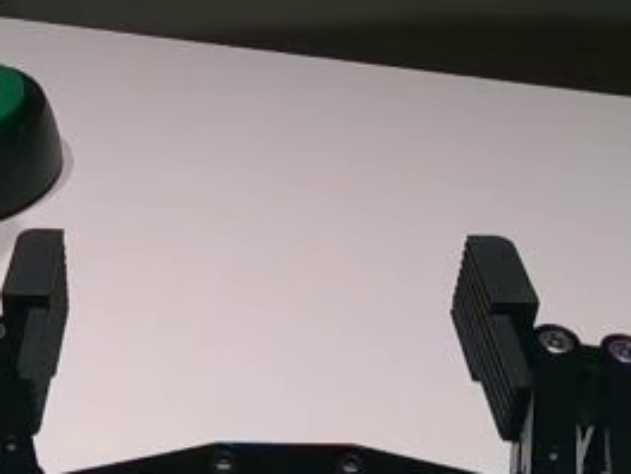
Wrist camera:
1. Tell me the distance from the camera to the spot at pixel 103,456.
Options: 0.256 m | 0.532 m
0.256 m
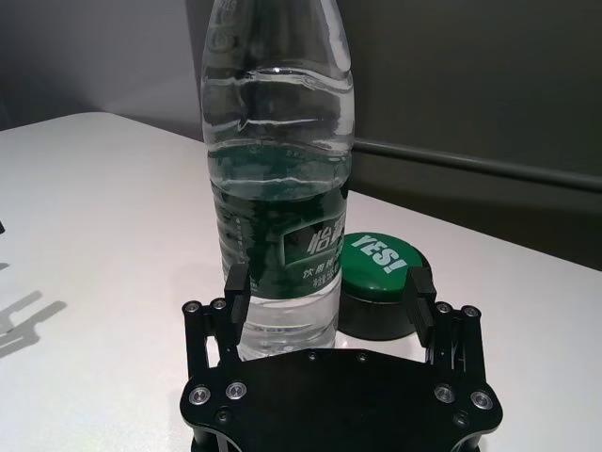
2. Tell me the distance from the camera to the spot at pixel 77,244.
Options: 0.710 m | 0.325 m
0.325 m
